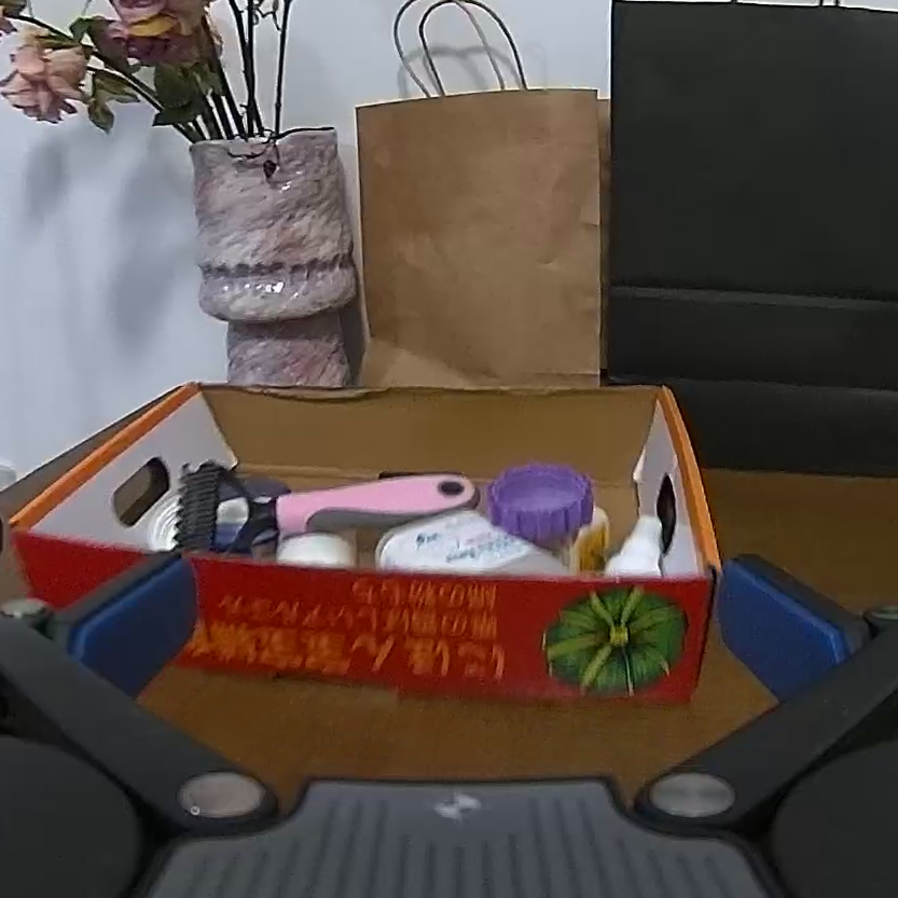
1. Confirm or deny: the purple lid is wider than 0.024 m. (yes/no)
Yes
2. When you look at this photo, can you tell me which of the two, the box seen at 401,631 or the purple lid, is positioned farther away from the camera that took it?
The purple lid
